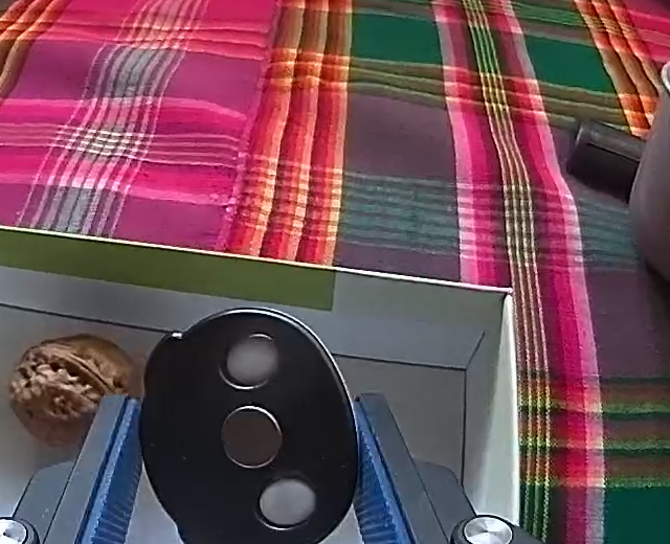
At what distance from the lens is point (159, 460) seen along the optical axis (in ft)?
0.362

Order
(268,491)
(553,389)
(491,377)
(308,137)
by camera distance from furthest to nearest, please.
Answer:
1. (308,137)
2. (553,389)
3. (491,377)
4. (268,491)

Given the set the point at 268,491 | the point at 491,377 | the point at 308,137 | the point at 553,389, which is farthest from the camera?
the point at 308,137

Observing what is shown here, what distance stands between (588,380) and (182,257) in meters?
0.109

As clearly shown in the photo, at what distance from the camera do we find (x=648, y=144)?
0.167 m

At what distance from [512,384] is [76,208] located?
0.135m

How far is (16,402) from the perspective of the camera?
4.88 inches

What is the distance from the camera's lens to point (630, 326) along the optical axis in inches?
6.79

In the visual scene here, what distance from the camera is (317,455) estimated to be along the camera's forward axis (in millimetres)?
107

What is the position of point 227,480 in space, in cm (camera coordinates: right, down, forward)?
(-1.8, 3.7, 10.8)

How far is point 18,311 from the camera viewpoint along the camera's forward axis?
15.8 centimetres

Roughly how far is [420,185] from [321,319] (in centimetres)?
7.1

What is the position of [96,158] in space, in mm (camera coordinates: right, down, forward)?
(-76, -37, 196)

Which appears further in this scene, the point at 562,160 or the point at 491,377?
the point at 562,160

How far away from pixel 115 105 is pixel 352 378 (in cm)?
13.0

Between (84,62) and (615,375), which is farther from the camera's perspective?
(84,62)

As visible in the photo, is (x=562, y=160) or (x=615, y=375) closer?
(x=615, y=375)

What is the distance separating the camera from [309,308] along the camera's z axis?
0.143 m

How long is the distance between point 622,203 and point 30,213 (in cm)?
19.0

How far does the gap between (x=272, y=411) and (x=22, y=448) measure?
0.071m

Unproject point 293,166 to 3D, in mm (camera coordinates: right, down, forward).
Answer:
(-13, -33, 199)

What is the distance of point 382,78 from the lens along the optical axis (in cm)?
23.1

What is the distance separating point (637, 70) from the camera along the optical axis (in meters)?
0.253
